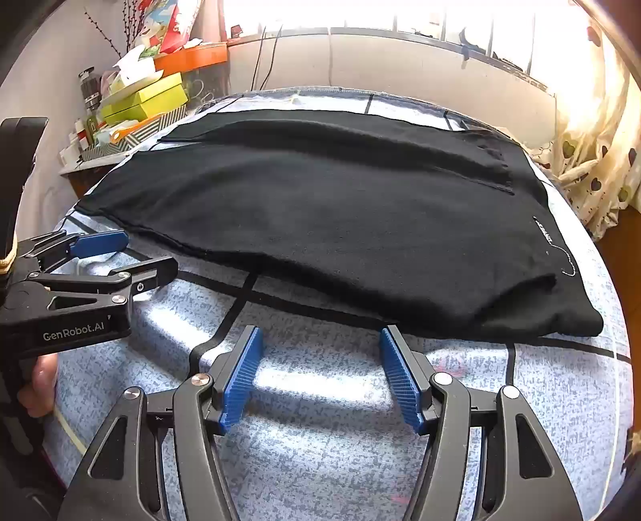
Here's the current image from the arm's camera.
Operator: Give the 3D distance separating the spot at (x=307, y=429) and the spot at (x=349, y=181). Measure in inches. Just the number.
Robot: 7.3
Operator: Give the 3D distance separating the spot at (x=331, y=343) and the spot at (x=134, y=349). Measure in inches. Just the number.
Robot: 4.7
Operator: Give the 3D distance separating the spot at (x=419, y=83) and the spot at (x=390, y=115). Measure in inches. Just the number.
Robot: 12.8
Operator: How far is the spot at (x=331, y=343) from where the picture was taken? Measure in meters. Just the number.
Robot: 0.119
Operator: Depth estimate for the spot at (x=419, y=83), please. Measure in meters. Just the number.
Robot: 0.508
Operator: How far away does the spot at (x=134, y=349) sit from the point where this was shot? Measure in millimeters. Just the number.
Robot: 112
